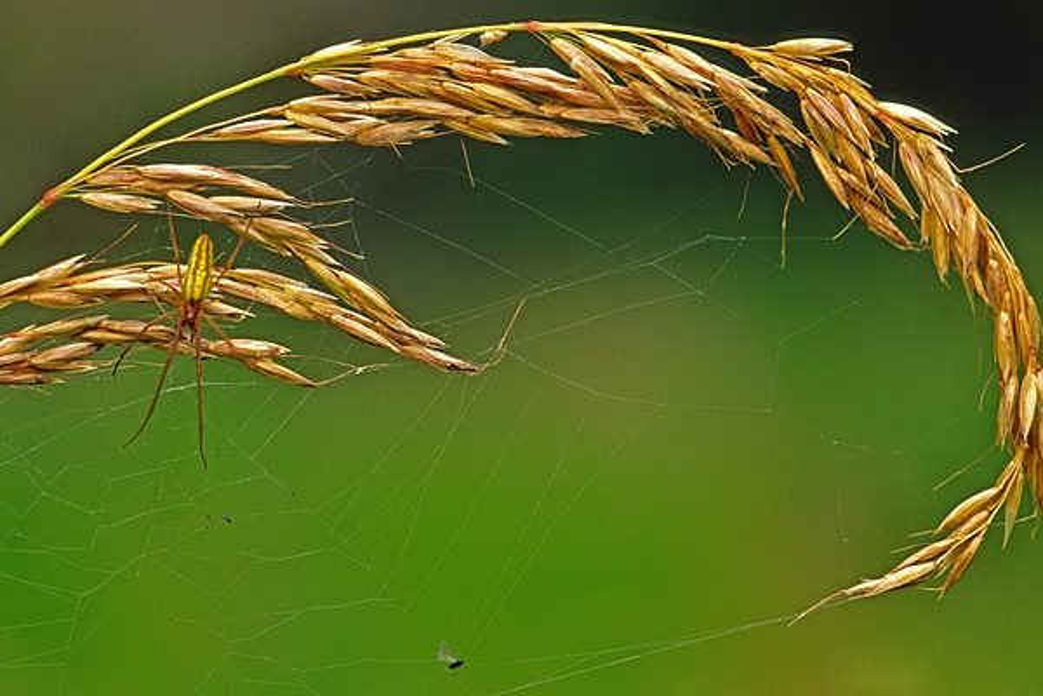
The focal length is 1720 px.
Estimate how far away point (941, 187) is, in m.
0.141
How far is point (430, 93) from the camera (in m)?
0.143
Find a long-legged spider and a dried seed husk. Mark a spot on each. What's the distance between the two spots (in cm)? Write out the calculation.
Long-legged spider: at (188, 319), depth ≈ 15.0 cm
Dried seed husk: at (395, 133), depth ≈ 14.4 cm
Gap in the image plane ≈ 2.4 cm
Depth gap = 15.0 − 14.4 = 0.6 cm
Total distance = √(gap in the image plane² + depth gap²) = √(2.4² + 0.6²) = 2.5 cm
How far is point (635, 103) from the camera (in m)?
0.144
